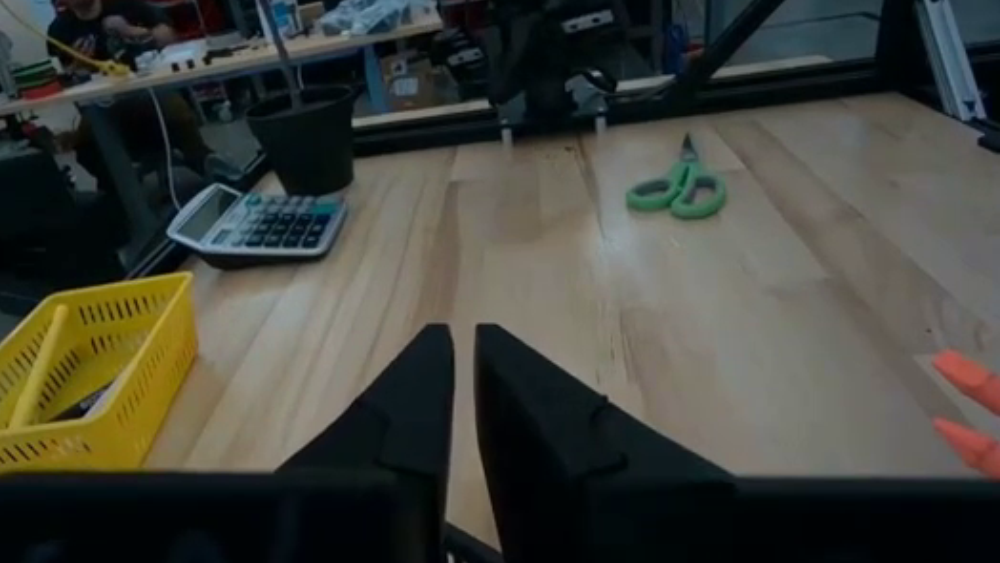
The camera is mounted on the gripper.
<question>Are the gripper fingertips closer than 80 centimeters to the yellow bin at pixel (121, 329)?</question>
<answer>Yes</answer>
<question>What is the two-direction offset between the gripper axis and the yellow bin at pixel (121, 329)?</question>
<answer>Left: 22.6 centimeters, down: 15.1 centimeters</answer>
